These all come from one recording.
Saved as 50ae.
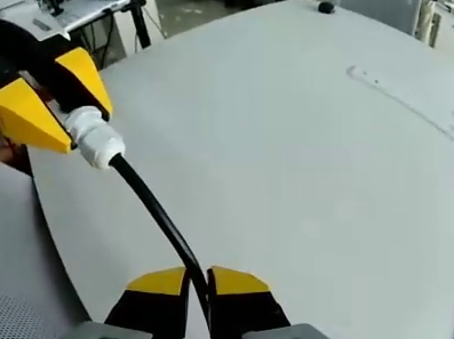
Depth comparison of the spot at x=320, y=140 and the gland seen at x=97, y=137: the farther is the spot at x=320, y=140.
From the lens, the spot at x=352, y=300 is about 18.3 cm away.
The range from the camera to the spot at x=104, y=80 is 45.0 cm.
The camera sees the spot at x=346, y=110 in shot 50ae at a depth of 35.0 cm.
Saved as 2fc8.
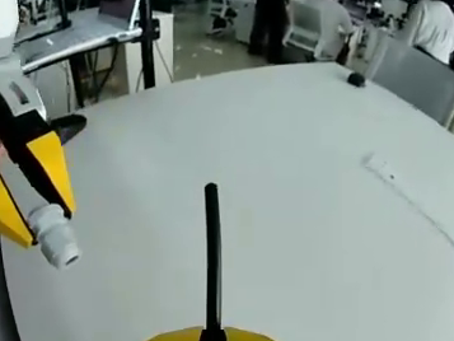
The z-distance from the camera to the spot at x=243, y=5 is 343.7 cm.
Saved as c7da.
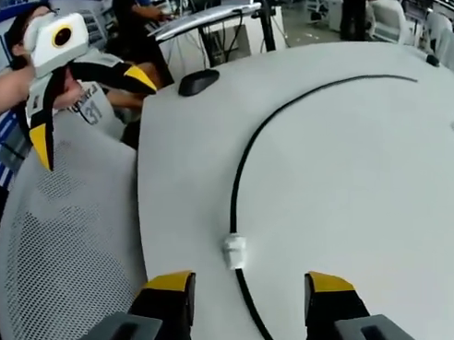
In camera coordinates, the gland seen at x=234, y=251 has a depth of 16.8 cm.
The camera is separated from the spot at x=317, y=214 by 17.4 cm.
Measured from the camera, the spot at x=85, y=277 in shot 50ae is 20.2 cm away.
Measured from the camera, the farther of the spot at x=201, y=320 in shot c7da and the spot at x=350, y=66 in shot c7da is the spot at x=350, y=66 in shot c7da.
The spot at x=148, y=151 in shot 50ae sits 31.2 cm from the camera.
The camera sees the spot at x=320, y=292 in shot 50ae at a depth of 19.3 cm.
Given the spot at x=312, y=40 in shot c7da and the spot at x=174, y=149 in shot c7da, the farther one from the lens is the spot at x=312, y=40 in shot c7da.
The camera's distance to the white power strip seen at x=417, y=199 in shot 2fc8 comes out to 39.6 cm.
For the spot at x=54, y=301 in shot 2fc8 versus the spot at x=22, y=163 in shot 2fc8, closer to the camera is the spot at x=22, y=163 in shot 2fc8.
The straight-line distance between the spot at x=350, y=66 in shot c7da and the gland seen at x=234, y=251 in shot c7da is 46.9 cm.
